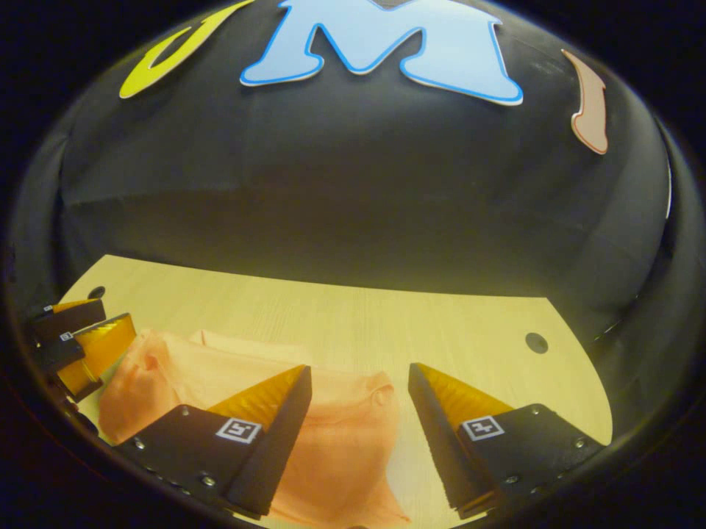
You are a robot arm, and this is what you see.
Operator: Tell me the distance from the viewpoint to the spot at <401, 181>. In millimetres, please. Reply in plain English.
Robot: 275 mm from the camera.
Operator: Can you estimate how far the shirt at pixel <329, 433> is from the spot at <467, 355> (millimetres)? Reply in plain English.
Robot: Roughly 223 mm.
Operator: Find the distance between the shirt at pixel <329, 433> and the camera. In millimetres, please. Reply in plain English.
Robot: Roughly 168 mm.
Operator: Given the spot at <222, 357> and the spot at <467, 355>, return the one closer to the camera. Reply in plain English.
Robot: Looks like the spot at <222, 357>.
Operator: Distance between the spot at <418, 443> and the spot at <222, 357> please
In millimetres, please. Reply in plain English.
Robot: About 251 mm apart.
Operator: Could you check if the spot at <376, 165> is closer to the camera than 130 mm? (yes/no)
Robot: No.
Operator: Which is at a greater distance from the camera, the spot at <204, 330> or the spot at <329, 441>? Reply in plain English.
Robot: Farther: the spot at <204, 330>
